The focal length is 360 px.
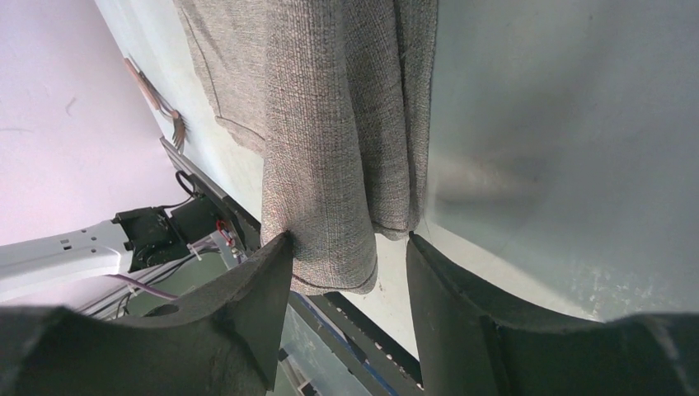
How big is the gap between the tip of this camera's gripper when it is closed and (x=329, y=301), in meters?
0.214

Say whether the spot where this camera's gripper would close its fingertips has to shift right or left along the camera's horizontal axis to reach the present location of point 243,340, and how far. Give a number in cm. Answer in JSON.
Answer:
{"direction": "left", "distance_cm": 2.3}

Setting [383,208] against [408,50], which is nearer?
[408,50]

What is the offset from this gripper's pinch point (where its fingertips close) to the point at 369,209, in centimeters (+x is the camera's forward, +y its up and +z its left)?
(0.3, 1.2, -0.9)

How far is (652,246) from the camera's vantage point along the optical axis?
0.290ft

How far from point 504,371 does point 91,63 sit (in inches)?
33.05

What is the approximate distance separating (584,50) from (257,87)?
193 mm

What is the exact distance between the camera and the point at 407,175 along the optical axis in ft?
0.461

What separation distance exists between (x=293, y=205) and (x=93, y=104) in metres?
0.756

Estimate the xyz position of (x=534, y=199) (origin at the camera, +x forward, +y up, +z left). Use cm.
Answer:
(10.9, 0.0, -5.6)

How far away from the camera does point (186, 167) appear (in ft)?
2.073

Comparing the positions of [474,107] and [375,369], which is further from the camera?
[375,369]

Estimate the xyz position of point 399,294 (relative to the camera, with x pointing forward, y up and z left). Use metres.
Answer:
(0.220, -0.060, -0.029)

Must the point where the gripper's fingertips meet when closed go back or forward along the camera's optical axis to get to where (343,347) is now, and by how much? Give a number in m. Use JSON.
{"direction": "forward", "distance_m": 0.225}

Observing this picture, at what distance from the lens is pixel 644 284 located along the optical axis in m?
0.095

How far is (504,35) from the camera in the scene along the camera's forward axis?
9.2 cm

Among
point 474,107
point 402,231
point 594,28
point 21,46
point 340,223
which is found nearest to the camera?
point 594,28

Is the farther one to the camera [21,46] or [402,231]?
[21,46]

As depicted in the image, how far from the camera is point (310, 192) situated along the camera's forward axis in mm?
126

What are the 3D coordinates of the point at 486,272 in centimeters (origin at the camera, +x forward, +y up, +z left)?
(14.4, -3.0, -5.4)

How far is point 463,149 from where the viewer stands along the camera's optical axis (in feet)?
0.398

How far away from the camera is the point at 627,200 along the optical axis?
8.8cm

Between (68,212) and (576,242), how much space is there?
0.899 metres

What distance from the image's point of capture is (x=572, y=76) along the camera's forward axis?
8.4 centimetres

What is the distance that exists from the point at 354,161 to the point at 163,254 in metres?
0.490

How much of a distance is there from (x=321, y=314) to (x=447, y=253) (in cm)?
26.8

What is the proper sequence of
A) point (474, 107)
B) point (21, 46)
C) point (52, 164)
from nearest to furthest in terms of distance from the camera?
point (474, 107) → point (21, 46) → point (52, 164)
